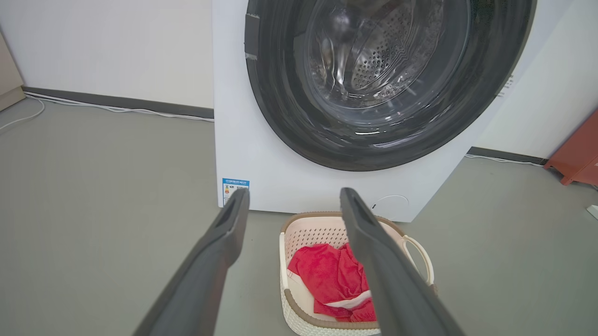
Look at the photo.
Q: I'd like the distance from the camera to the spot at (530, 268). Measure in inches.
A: Around 24.8 in.
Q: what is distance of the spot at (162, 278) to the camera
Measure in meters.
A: It's roughly 0.474 m from the lens.
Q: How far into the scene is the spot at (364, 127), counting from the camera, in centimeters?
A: About 48.6 cm.
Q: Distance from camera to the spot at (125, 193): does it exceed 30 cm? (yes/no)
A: yes
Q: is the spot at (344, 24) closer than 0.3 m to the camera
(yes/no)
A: no
